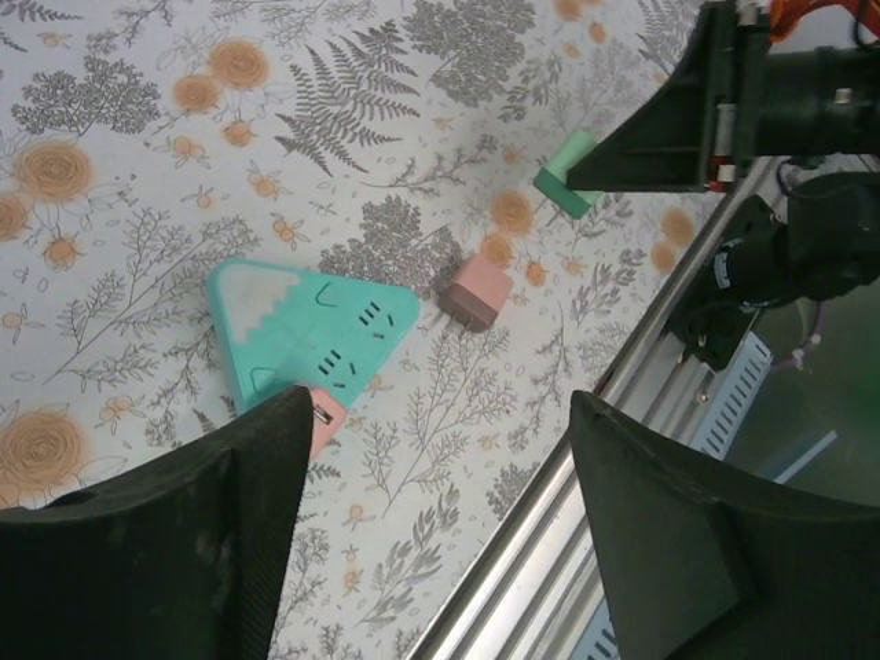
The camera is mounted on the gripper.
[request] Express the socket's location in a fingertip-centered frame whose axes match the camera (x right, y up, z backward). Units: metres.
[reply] (-0.075, 0.023, -0.190)
